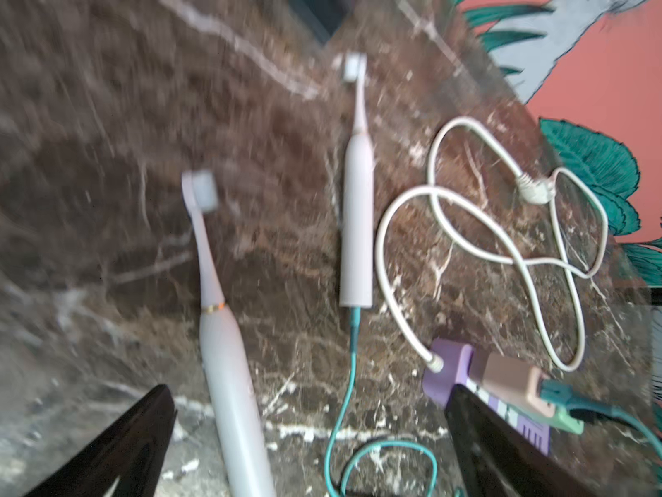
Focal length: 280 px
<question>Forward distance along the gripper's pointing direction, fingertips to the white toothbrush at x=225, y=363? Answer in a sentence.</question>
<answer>The forward distance from the fingertips along the tool axis to the white toothbrush at x=225, y=363 is 52 millimeters.</answer>
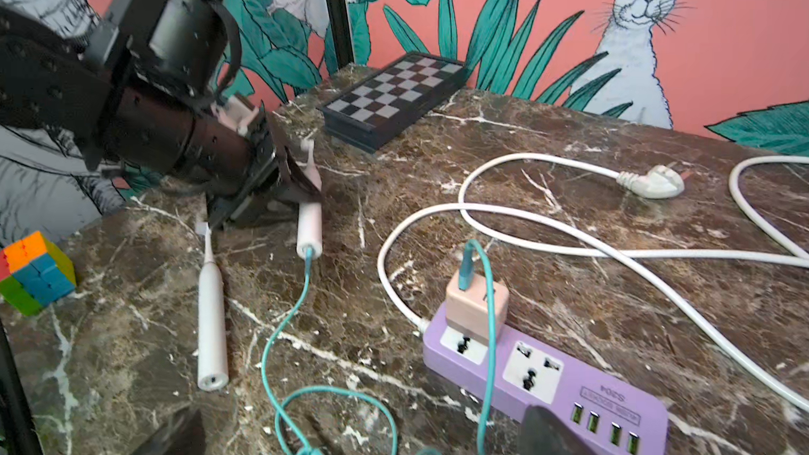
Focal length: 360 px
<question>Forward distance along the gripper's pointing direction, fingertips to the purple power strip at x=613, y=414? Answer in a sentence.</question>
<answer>The forward distance from the fingertips along the tool axis to the purple power strip at x=613, y=414 is 94 millimeters.</answer>
